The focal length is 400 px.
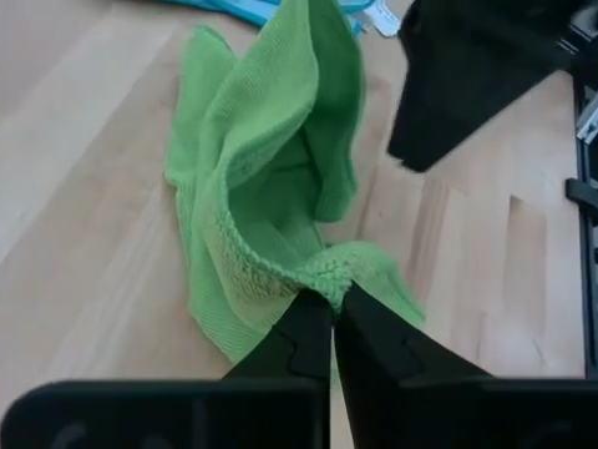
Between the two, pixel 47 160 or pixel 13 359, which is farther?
pixel 47 160

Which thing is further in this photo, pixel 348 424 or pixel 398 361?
pixel 348 424

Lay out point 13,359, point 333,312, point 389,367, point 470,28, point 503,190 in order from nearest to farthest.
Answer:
point 389,367
point 333,312
point 470,28
point 13,359
point 503,190

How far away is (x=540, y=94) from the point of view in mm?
483

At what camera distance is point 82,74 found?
0.878 feet

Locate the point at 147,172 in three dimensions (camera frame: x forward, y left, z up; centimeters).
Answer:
(25.9, 9.8, 3.3)

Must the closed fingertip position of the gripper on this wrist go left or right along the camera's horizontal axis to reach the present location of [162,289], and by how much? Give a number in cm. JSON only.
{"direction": "left", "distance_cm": 8.9}

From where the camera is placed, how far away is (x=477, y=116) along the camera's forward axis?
0.182 meters

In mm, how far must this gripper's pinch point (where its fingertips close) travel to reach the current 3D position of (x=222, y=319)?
132

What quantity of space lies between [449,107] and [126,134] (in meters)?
0.198

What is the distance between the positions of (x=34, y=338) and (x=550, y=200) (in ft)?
1.475

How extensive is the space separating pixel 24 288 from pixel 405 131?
0.694 feet

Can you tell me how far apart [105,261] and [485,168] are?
340 millimetres

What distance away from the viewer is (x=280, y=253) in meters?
0.247

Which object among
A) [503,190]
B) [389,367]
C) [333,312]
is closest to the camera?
[389,367]

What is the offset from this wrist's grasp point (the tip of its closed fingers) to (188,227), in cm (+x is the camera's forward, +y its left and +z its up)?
(13.4, 7.6, 1.8)

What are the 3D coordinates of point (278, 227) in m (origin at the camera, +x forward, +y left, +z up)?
(0.256, 0.013, -0.002)

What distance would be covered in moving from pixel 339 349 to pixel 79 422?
0.212ft

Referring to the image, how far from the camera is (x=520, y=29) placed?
15.5 cm

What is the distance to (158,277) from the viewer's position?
0.236 metres

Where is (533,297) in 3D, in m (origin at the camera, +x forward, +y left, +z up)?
(0.348, -0.203, -0.063)

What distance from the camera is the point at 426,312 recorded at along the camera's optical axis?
300 mm

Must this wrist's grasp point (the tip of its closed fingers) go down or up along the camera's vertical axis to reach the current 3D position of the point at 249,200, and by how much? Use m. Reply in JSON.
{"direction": "up", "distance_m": 0.035}

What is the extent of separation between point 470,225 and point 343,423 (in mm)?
203

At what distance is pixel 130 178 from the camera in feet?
0.828

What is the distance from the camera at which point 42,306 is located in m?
0.208
